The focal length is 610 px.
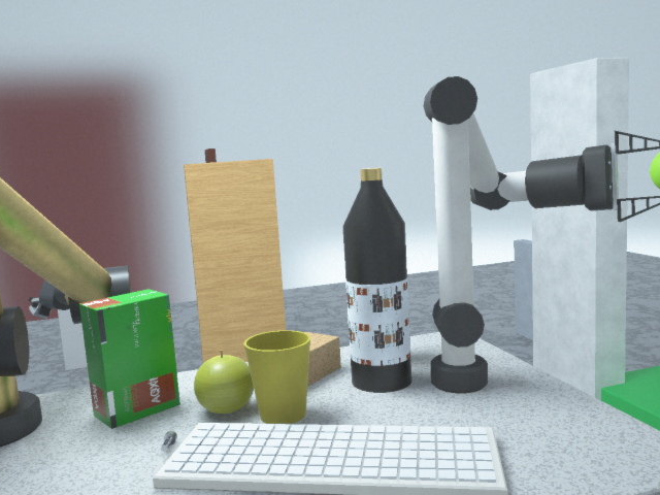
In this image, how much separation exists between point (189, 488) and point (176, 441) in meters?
0.119

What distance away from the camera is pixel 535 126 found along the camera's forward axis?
6.949ft

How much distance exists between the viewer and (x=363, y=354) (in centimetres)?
85.3

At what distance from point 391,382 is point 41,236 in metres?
0.520

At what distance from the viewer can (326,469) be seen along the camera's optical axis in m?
0.622

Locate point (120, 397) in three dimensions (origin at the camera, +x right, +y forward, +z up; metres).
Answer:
(-0.274, 0.791, -0.196)

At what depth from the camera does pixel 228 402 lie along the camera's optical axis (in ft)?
2.576

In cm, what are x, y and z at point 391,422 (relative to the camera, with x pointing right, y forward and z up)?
(7.7, 76.0, -21.8)

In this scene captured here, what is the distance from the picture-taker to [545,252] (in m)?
2.142

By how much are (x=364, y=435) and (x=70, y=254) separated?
50.9cm

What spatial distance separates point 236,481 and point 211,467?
3.6cm

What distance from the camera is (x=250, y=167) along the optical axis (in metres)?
2.399

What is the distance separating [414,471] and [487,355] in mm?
410

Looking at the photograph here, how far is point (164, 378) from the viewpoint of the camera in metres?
0.833

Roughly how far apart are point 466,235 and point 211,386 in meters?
0.389

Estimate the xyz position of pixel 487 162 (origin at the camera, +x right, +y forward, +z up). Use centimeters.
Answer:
(23.0, 89.3, 12.4)

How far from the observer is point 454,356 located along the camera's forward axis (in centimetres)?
84.2

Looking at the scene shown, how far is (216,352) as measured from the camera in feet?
8.052
